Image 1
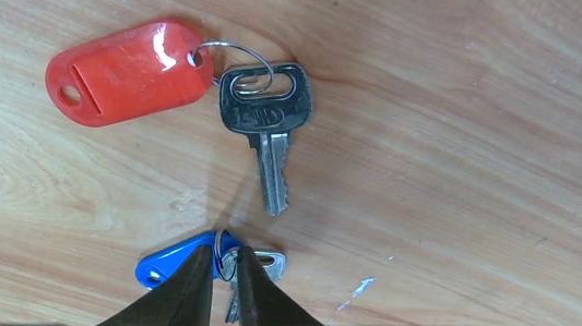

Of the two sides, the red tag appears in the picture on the left.
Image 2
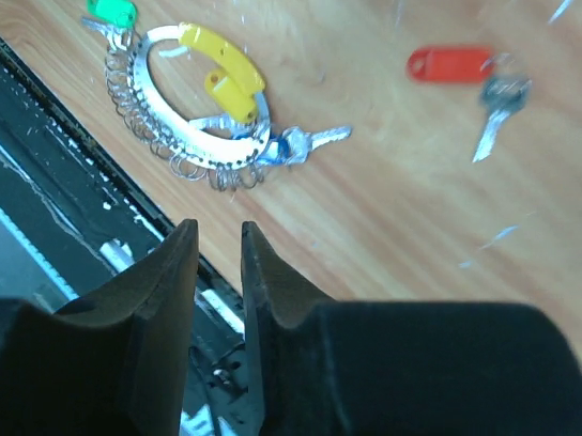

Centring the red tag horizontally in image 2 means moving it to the left.
